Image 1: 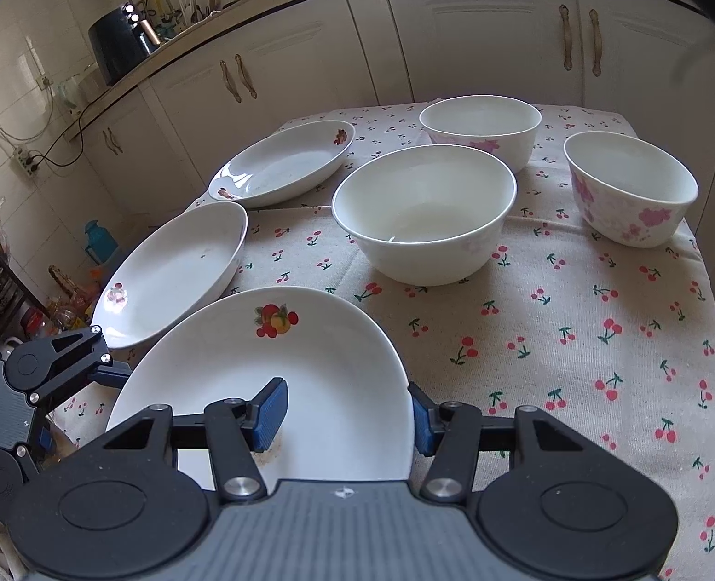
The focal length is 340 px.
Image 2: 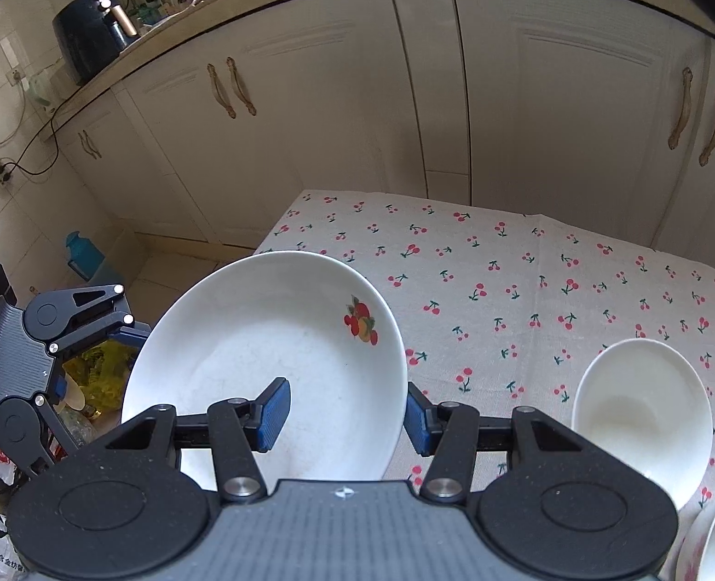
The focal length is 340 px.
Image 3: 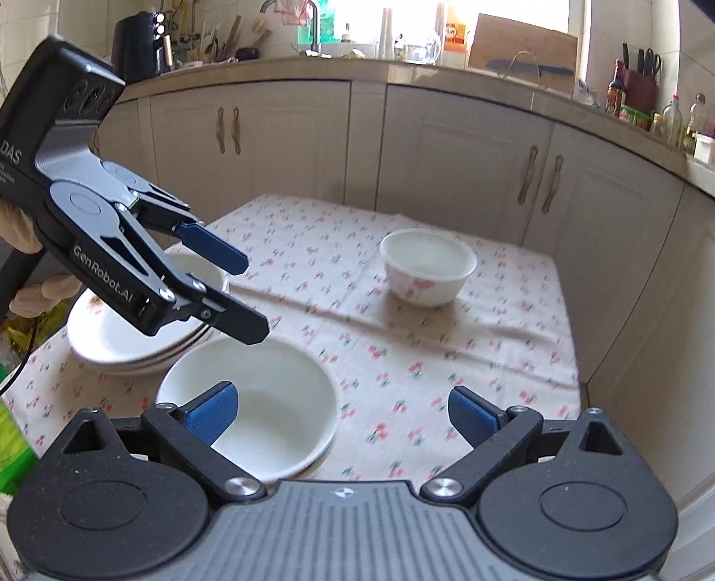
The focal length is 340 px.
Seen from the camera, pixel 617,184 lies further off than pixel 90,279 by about 0.483 meters.
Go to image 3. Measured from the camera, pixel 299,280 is 0.416 meters away.
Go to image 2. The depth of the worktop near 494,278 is 0.276 meters.
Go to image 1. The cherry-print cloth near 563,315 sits 0.171 meters from the camera.
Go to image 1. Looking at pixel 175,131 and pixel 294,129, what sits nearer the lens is pixel 294,129.
